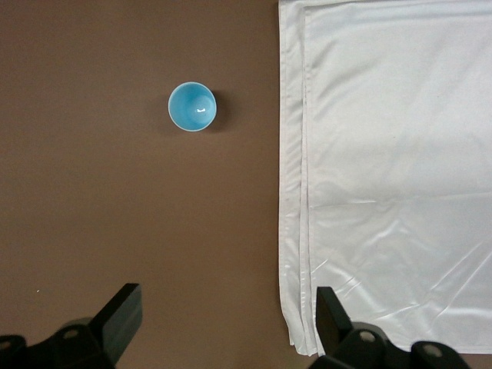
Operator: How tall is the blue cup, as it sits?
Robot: 2.5 in
